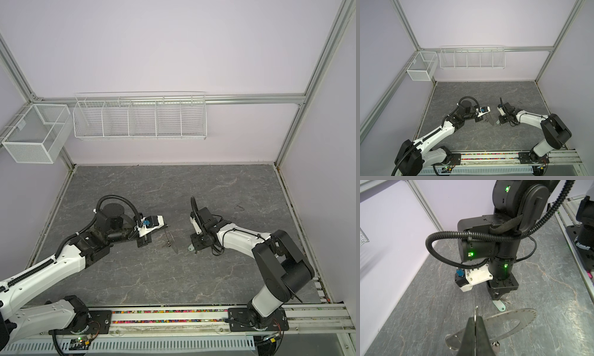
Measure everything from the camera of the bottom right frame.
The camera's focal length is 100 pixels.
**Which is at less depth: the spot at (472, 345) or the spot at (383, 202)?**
the spot at (472, 345)

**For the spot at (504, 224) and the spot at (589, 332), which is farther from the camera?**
the spot at (589, 332)

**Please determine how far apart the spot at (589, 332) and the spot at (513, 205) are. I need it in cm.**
29.2 cm

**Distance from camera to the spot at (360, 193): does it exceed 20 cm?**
yes

